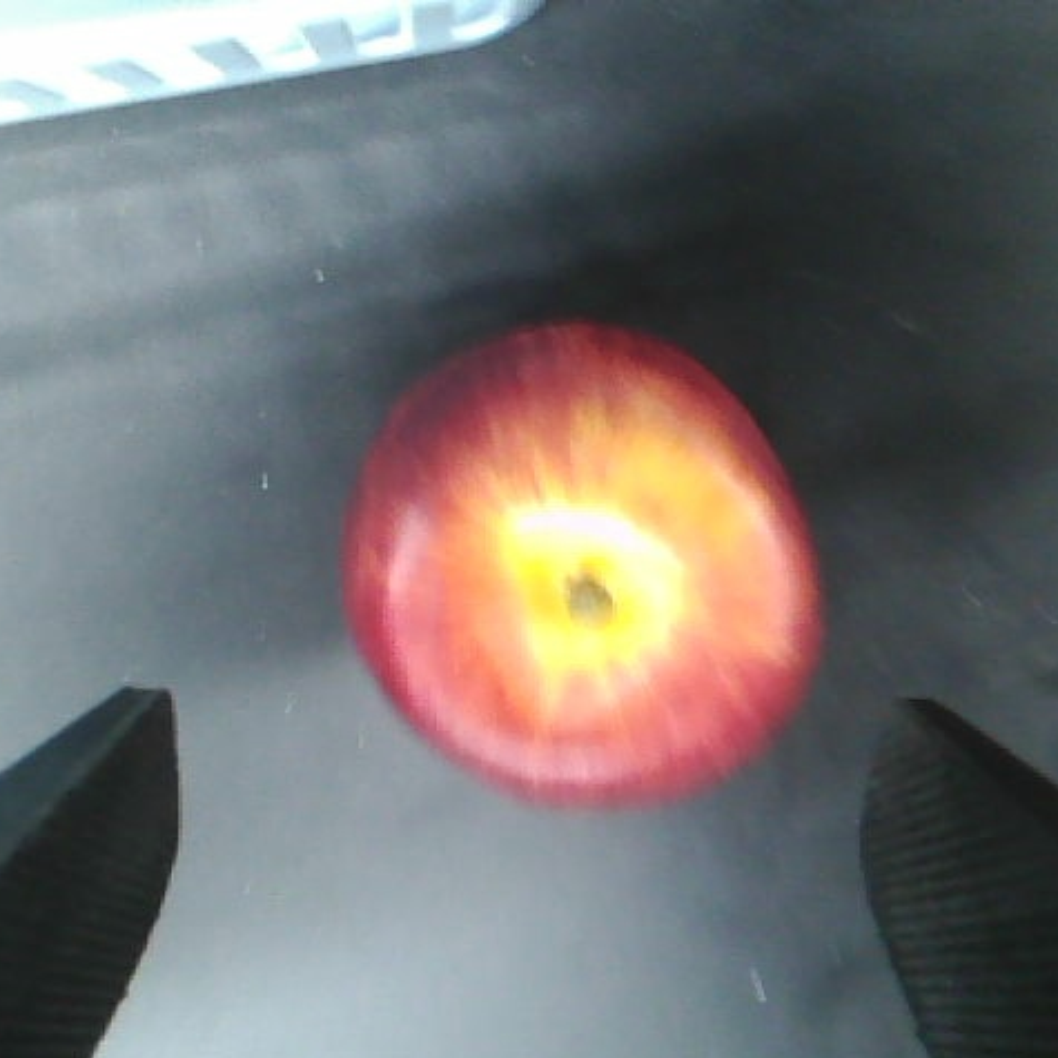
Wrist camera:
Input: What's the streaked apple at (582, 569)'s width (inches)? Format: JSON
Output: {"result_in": 2.8}
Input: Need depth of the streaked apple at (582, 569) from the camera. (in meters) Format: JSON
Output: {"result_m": 0.161}
